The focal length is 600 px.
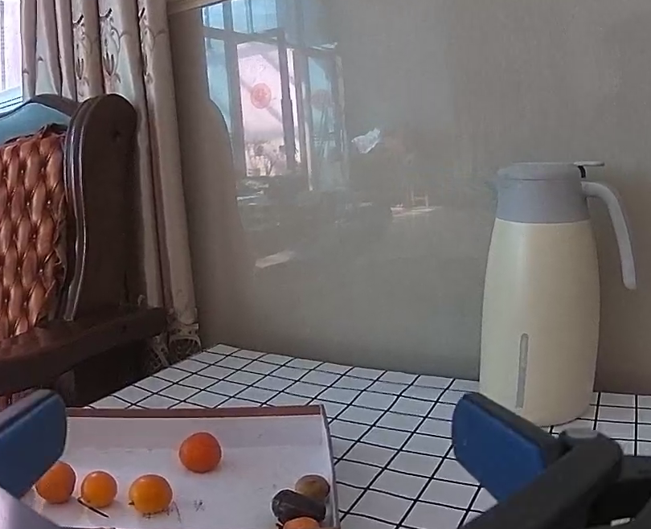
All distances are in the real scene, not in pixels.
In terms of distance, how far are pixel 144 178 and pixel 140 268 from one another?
0.144 m

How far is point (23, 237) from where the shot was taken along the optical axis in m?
0.849

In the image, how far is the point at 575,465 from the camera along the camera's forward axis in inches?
3.16

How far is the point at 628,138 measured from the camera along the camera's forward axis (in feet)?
2.047

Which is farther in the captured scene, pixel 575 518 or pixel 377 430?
pixel 377 430

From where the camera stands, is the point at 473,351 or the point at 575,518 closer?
the point at 575,518

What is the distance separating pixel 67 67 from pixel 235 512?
792 millimetres

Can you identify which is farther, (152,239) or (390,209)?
(152,239)

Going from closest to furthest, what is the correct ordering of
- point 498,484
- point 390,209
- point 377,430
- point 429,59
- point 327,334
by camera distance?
point 498,484, point 377,430, point 429,59, point 390,209, point 327,334

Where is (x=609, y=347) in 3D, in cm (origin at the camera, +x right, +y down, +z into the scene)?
(34.9, 10.1, 67.2)

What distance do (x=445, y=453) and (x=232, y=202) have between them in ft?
1.683

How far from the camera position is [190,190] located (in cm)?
94.1

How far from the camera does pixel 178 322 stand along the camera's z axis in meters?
0.937

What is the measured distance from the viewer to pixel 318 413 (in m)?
0.580

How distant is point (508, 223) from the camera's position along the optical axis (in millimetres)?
593

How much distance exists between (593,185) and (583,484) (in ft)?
1.796

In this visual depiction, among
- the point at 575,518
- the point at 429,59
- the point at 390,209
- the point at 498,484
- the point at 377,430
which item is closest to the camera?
the point at 575,518

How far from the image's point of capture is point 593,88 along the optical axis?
632mm

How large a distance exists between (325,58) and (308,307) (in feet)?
1.162

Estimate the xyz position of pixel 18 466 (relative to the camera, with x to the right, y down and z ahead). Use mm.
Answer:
(-55, 37, 95)

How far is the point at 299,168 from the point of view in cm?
84.1

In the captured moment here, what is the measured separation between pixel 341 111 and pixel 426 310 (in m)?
0.288

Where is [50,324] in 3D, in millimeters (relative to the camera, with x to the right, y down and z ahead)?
(-393, 87, 794)
